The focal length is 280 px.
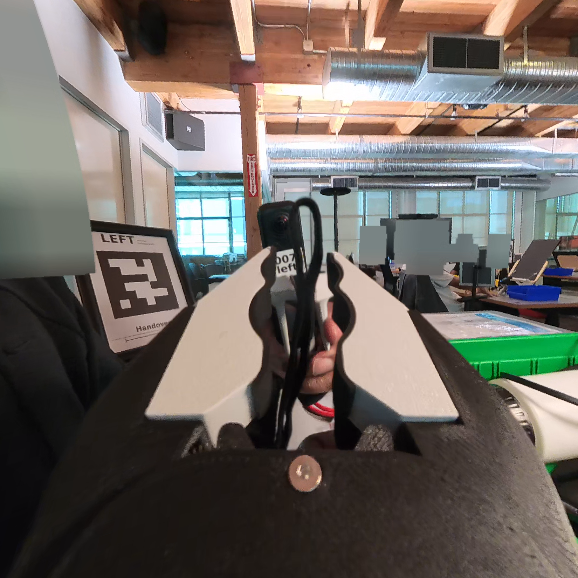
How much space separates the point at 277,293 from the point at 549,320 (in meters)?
2.845

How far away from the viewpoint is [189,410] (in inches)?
2.63

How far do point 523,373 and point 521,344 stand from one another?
31mm

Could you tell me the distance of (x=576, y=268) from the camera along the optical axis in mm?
3969

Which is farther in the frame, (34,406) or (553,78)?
(553,78)

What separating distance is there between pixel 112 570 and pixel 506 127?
21.022ft

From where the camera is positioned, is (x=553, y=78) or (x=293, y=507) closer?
(x=293, y=507)

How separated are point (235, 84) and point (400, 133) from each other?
9.927 feet

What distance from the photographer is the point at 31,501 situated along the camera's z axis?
0.675 feet

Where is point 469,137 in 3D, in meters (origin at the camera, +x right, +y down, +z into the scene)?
(2.997, -2.521, 4.421)

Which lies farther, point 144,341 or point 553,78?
point 553,78

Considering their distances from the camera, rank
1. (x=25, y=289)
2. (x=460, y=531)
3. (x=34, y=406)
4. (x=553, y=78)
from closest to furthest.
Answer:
1. (x=460, y=531)
2. (x=34, y=406)
3. (x=25, y=289)
4. (x=553, y=78)

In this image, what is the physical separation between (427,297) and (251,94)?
2.720 m

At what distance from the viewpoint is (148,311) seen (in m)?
0.647

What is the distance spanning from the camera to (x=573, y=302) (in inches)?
79.81

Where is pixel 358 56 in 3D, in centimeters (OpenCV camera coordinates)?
(59.5, -199.5, 231.9)

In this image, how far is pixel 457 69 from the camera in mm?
2212

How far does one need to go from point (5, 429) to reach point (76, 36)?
10.613 ft

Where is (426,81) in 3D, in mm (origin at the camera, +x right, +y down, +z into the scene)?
(1200, -1814, 2330)

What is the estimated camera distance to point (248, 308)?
0.314ft

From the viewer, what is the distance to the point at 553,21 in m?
2.599

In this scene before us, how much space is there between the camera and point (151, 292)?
0.671 m

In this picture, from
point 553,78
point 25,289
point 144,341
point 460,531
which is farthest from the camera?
point 553,78
